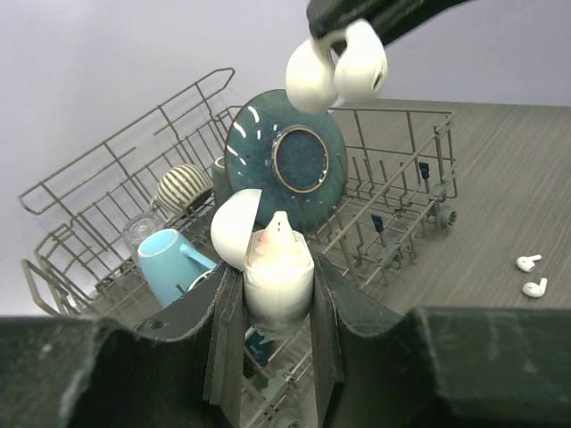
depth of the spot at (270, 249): 116 mm
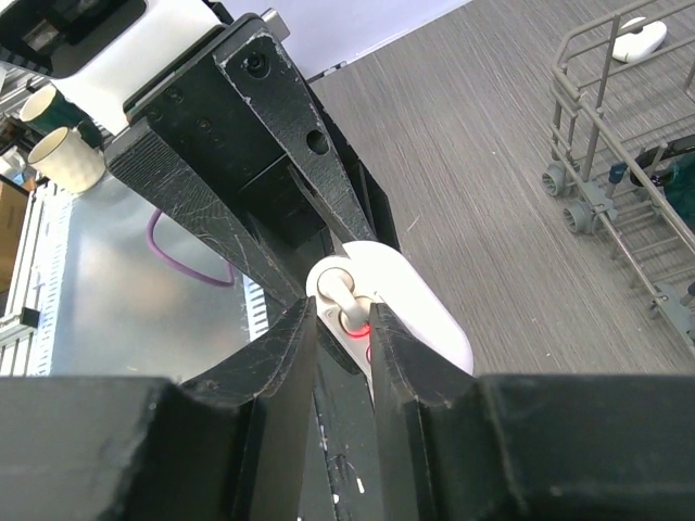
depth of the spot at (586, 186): 352 mm
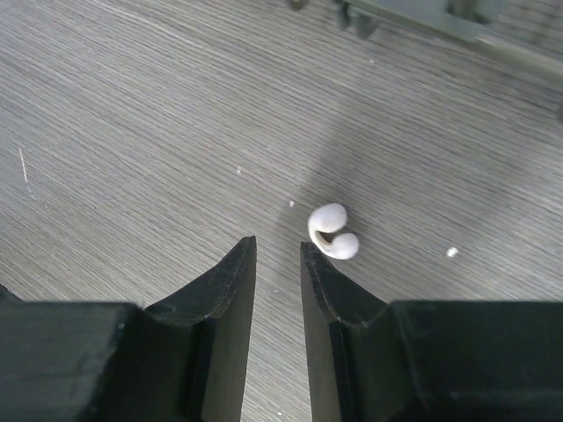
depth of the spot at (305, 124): 171 mm
